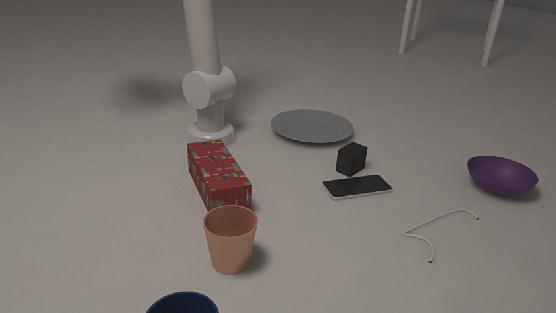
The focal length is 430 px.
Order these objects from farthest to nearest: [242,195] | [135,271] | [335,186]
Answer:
[335,186], [242,195], [135,271]

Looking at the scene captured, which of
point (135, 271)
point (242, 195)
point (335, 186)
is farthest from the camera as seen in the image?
point (335, 186)

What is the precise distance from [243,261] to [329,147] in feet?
1.702

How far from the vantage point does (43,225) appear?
0.798 m

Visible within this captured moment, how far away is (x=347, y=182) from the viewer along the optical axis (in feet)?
3.177

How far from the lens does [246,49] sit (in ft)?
6.668

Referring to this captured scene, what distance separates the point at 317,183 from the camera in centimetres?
97.3

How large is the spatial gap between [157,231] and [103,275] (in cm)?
13.0

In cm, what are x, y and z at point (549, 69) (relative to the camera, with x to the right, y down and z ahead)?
(125.6, -40.5, 198.2)

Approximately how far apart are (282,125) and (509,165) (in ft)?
1.929

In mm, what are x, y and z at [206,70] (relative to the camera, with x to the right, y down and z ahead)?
(-169, -205, 1032)

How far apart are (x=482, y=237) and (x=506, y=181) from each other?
0.255m

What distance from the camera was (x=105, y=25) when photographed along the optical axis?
2.342 meters

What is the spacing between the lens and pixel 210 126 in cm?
109.5

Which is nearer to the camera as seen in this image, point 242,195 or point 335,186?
point 242,195

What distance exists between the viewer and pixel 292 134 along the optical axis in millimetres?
1196

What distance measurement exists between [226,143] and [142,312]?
0.553 metres

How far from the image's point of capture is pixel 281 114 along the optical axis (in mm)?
1283

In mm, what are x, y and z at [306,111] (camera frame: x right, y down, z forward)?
(86, -137, 1316)

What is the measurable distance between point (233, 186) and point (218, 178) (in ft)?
0.142

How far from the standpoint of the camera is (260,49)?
6.711 feet

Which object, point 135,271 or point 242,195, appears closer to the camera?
point 135,271

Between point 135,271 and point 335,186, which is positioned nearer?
point 135,271
